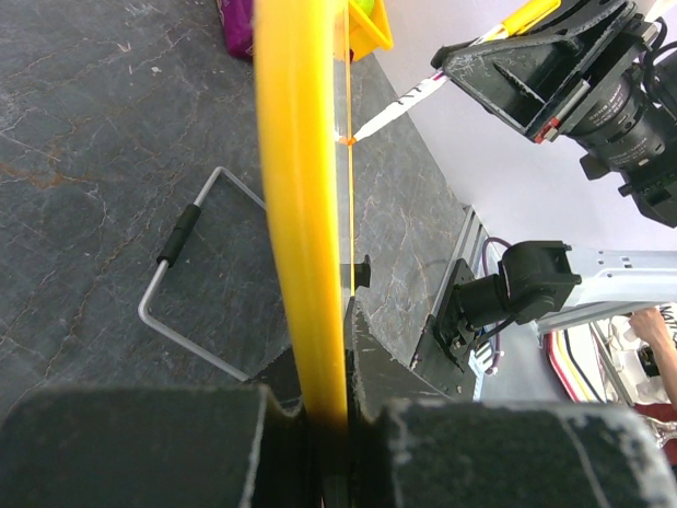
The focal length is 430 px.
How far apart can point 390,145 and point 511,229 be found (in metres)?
0.34

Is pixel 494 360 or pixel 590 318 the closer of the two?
pixel 494 360

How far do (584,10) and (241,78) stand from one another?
0.28m

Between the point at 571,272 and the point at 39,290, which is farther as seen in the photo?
the point at 571,272

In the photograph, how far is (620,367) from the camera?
1344mm

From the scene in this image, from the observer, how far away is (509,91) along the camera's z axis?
29.9 centimetres

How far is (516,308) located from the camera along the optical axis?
51.9 cm

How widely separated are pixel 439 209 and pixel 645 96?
383mm

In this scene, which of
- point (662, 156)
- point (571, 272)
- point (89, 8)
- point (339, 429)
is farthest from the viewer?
point (571, 272)

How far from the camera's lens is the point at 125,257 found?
0.820ft

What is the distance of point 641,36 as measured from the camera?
266mm

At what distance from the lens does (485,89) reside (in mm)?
296

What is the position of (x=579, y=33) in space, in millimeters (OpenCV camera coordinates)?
(159, -146, 280)

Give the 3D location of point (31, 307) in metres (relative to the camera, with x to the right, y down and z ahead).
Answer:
(-0.147, 0.025, 0.204)

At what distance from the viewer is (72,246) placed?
0.23 meters

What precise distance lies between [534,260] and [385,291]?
0.19 m

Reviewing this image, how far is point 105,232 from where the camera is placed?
247 millimetres

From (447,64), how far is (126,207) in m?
0.22

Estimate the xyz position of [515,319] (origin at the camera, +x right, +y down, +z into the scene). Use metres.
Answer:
(0.222, 0.082, 0.534)

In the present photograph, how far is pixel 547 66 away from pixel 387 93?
17.81 inches

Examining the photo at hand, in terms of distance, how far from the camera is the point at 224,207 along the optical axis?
1.071 feet

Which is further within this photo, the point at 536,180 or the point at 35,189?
the point at 536,180

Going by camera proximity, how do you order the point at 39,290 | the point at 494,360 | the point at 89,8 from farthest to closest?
the point at 494,360
the point at 89,8
the point at 39,290
